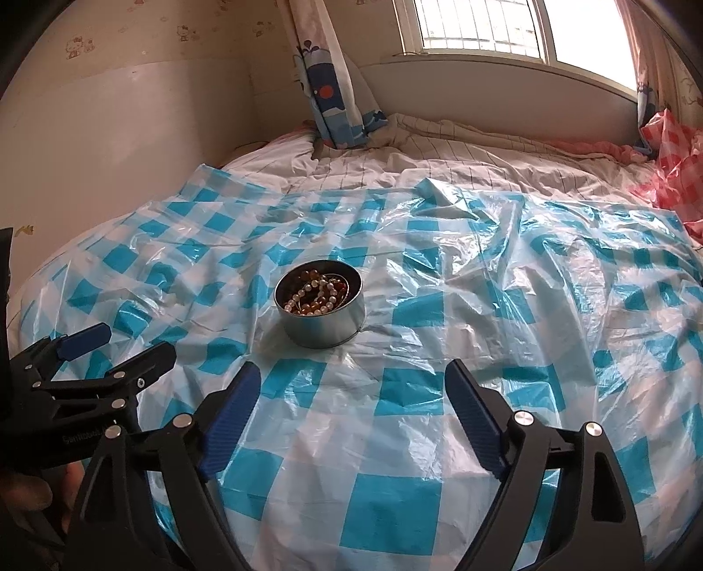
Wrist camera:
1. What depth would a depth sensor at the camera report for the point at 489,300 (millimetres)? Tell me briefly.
Close to 267 millimeters.
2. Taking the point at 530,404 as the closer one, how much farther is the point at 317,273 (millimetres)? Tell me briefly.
Estimated 146 millimeters.
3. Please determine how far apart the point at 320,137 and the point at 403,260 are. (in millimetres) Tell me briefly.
Straight line: 799 millimeters.
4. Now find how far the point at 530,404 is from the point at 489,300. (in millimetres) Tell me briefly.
About 125 millimeters, straight-line.
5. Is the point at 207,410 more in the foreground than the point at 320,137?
Yes
